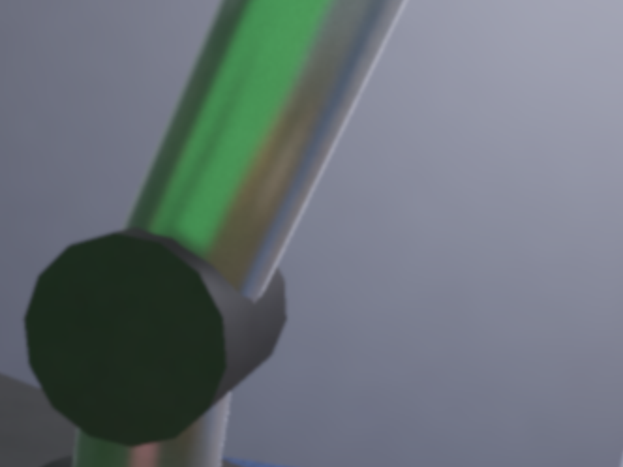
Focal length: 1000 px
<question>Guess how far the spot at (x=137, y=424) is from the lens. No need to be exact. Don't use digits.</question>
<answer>forty-nine centimetres</answer>
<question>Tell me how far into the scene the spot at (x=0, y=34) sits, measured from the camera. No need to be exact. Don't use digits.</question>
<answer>two hundred seventy-seven centimetres</answer>
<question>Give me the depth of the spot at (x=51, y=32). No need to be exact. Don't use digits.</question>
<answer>two hundred seventy-seven centimetres</answer>
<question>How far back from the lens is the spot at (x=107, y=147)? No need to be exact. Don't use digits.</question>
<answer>two hundred eighty-two centimetres</answer>
